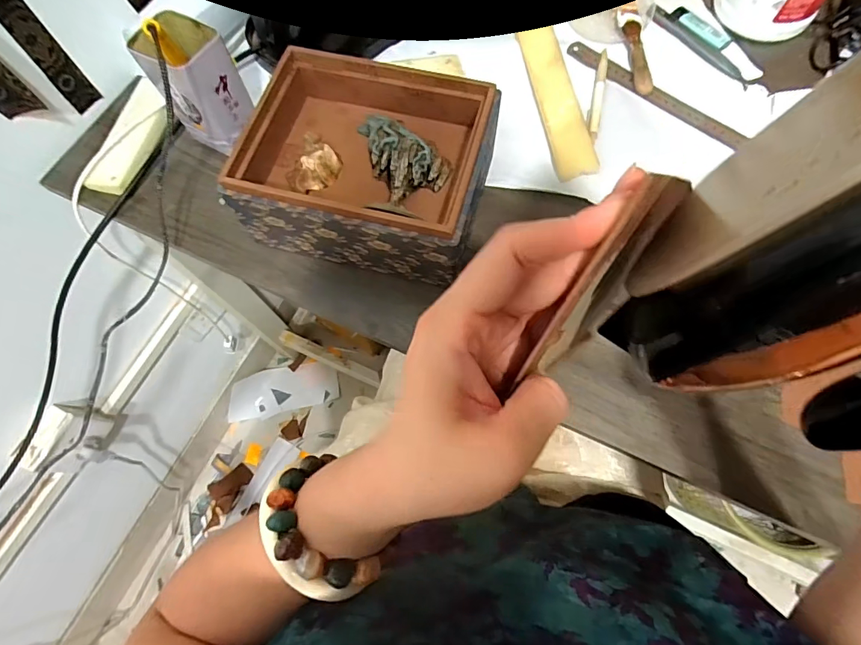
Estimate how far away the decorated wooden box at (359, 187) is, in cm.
42.7
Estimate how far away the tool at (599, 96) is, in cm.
50.6
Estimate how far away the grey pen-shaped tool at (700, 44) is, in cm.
53.5
